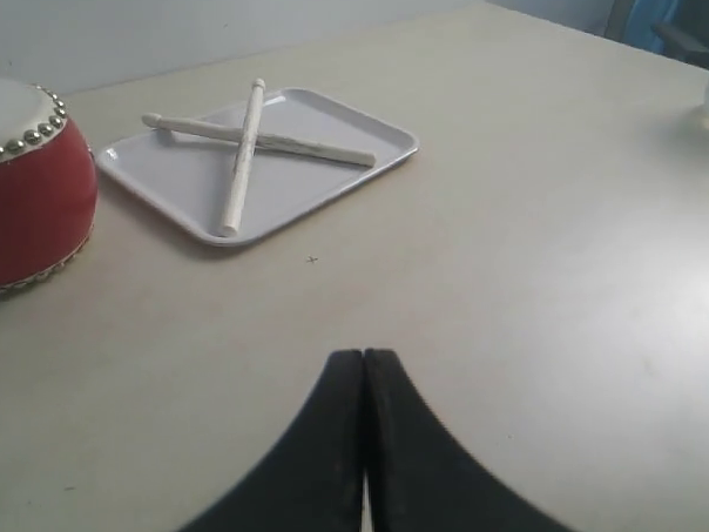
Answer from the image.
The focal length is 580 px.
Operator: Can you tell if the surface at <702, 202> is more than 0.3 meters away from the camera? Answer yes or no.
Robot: Yes.
